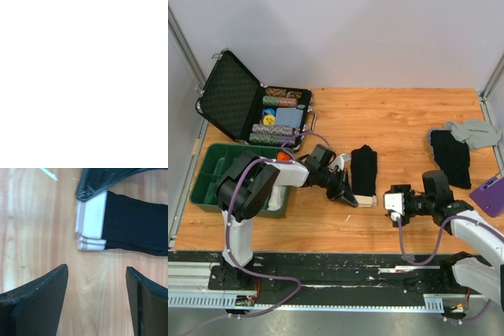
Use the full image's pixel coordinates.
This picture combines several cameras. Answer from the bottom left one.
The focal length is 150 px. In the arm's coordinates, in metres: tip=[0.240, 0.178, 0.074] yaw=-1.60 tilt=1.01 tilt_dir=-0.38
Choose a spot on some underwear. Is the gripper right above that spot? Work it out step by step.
Underwear: at (148, 225)
Going straight down, the gripper lands at: (75, 266)
Gap right in the picture ≈ 0.114 m
Gap up in the picture ≈ 0.062 m
Picture right, in the arm's axes = (cos(yaw), sin(yaw)) = (cos(-1.60), sin(-1.60)) = (-0.029, -1.000)
Picture up, in the arm's axes = (-sin(yaw), cos(yaw)) = (1.000, -0.029)
Move = gap right × picture right + gap up × picture up = 0.114 × (-0.029, -1.000) + 0.062 × (1.000, -0.029) = (0.059, -0.116) m
Target = tip + move = (0.240, 0.178) + (0.059, -0.116) = (0.299, 0.062) m
Length of the move = √(0.059² + (-0.116)²) = 0.130 m
Lined up (within 0.02 m)? 0.130 ≥ 0.02, so no
